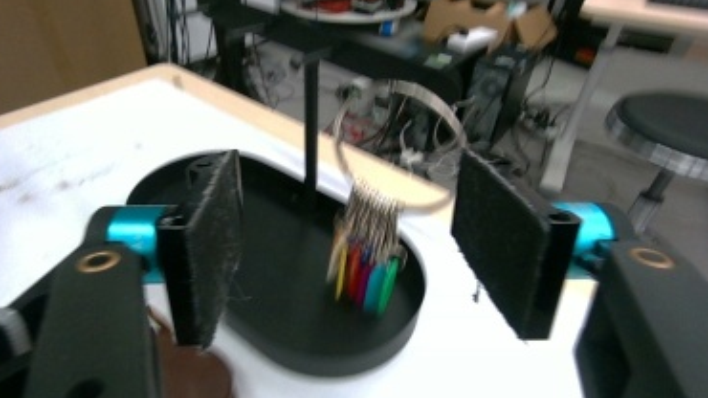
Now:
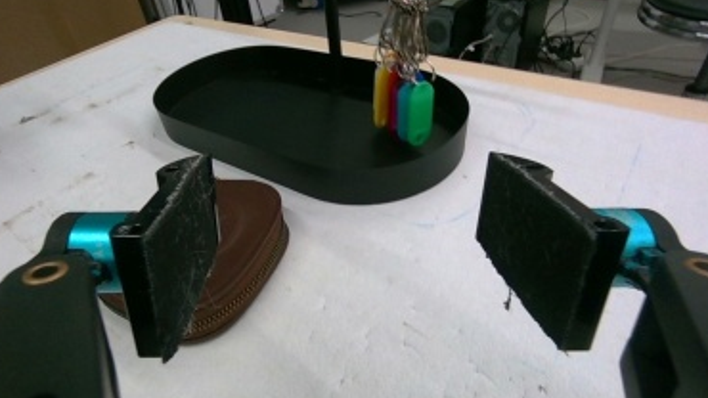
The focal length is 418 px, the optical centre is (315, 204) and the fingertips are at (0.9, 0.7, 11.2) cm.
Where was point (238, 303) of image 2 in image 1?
out of view
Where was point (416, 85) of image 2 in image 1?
[375, 272]
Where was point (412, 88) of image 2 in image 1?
[372, 273]
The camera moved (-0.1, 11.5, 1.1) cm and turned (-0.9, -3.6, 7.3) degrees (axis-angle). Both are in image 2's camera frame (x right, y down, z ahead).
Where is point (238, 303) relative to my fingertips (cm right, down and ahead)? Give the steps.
In image 1: out of view, so can't triangulate
Depth ≈ 21.5 cm
Right of the camera = (x - centre x) * depth / focal length = (238 - 315) * 21.5 / 418 = -4.0 cm
Down from the camera = (y - centre y) * depth / focal length = (303 - 204) * 21.5 / 418 = 5.1 cm
From the fingertips = (right, down, depth) - fingertips = (-4.0, 5.1, 21.5) - (0.9, 0.7, 11.2) = (-4.9, 4.4, 10.3) cm
Between the fingers? no
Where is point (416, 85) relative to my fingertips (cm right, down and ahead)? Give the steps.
In image 1: (375, 272)
Lens distortion: small
Corrected for the turn = (375, 272) rotated by (0.9, 3.6, -7.3) degrees = (410, 256)
Parallax in y = 256 - 85 = 171 px
Pixels from centre = 256 - 204 = 52 px
Depth = (focal length * move down - pixels from centre * move ahead) / parallax = (418 * 11.5 - 52 * 1.1) / 171 = (4807 - 57.2) / 171 = 4749.8 / 171 = 27.8 cm
Right of the camera = (x - centre x) * depth / focal length = (416 - 315) * 27.8 / 418 = 6.7 cm
Down from the camera = (y - centre y) * depth / focal length = (85 - 204) * 27.8 / 418 = -7.9 cm
From the fingertips = (right, down, depth) - fingertips = (6.7, -7.9, 27.8) - (0.9, 0.7, 11.2) = (5.8, -8.6, 16.6) cm
Between the fingers? no
